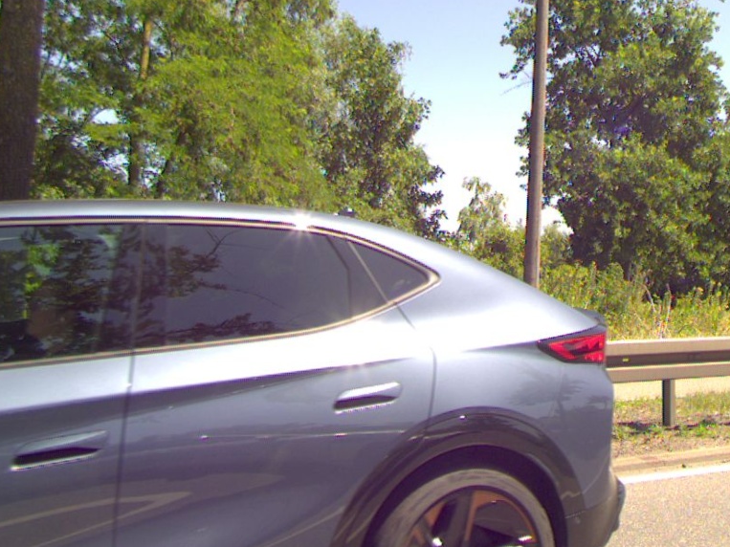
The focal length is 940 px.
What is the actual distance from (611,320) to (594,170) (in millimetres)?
18286

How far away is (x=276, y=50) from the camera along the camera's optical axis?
63.7 feet

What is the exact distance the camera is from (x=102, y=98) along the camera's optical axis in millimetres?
19002

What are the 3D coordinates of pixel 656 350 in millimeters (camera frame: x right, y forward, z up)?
(1127, 3538, -284)

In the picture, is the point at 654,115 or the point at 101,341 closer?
the point at 101,341

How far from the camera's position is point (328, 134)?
30422mm

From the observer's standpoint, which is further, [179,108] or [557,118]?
[557,118]

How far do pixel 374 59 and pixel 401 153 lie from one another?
2781 mm

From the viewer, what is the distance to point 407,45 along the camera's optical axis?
31.3m

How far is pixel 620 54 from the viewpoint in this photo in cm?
2239

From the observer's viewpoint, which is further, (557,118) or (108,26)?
(557,118)

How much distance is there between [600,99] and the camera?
24.2 meters

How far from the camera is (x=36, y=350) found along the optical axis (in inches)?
109

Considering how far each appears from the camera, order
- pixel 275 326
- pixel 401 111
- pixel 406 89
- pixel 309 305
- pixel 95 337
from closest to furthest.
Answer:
pixel 95 337 → pixel 309 305 → pixel 275 326 → pixel 401 111 → pixel 406 89

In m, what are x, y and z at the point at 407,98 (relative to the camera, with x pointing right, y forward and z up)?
(1.43, 31.01, 5.56)

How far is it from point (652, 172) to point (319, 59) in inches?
431

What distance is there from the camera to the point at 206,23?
70.0 ft

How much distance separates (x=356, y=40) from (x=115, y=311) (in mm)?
23742

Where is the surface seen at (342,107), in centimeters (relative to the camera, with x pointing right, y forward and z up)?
(-68, 3061, 518)

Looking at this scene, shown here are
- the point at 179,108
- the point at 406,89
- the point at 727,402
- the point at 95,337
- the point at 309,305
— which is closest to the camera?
the point at 95,337

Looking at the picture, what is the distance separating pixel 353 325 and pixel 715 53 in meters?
24.6

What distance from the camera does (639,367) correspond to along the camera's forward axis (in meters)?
3.56

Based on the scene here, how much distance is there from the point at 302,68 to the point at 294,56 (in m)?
4.15
